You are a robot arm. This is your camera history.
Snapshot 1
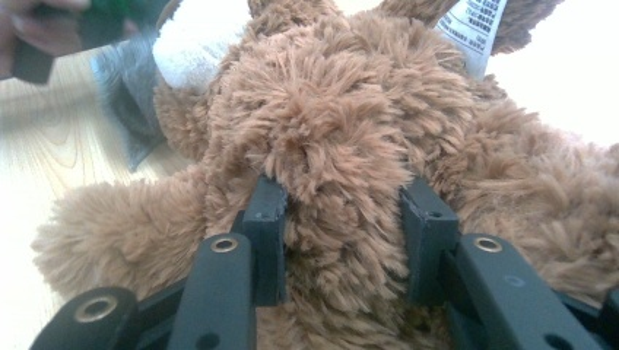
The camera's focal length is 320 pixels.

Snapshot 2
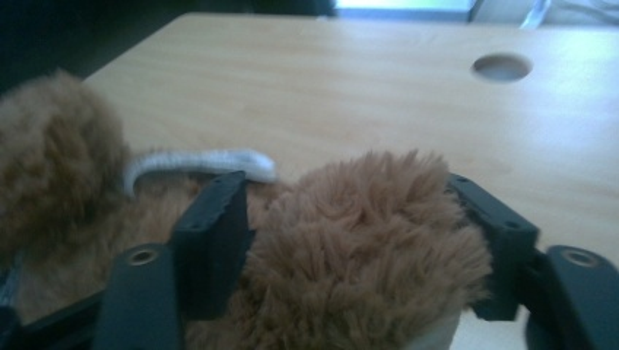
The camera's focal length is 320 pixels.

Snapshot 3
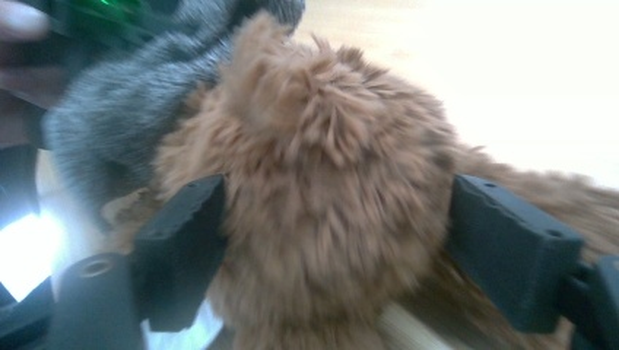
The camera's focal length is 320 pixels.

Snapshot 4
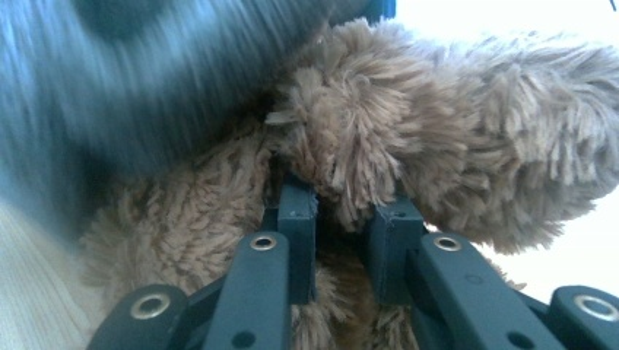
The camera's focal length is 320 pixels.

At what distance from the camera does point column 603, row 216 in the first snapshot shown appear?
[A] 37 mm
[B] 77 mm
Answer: [B] 77 mm
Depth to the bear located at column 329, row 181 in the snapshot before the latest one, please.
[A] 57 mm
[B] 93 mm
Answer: [B] 93 mm
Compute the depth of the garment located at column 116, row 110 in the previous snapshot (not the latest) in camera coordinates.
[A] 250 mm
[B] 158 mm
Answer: [B] 158 mm
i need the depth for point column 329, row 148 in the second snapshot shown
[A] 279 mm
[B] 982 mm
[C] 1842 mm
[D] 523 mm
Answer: [A] 279 mm
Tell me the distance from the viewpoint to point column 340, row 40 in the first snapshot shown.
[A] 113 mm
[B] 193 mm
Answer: [A] 113 mm
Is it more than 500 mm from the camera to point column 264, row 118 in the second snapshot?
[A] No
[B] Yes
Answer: [A] No
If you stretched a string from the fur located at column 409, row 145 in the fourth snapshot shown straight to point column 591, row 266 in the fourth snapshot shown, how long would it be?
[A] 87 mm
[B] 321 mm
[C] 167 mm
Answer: [C] 167 mm
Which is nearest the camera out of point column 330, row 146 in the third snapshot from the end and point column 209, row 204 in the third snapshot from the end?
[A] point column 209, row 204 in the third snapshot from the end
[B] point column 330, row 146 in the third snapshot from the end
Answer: [A] point column 209, row 204 in the third snapshot from the end
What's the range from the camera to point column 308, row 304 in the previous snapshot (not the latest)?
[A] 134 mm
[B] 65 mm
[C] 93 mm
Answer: [C] 93 mm
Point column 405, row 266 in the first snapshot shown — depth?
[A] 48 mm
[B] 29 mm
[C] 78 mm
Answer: [C] 78 mm
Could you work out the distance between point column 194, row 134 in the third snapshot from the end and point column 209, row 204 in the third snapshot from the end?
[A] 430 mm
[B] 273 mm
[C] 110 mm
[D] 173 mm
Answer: [B] 273 mm
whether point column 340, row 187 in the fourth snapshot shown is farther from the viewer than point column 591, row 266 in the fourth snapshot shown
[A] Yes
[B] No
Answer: [B] No
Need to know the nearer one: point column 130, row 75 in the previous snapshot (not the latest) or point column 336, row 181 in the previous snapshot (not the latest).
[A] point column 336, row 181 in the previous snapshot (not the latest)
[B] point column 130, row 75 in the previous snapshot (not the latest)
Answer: [A] point column 336, row 181 in the previous snapshot (not the latest)
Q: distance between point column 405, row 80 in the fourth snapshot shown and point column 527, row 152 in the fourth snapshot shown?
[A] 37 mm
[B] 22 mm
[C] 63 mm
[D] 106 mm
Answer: [A] 37 mm
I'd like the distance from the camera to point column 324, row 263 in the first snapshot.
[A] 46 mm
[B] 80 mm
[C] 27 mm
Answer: [B] 80 mm
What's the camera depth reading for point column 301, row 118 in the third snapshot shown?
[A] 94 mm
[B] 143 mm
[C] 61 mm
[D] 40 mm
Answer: [A] 94 mm
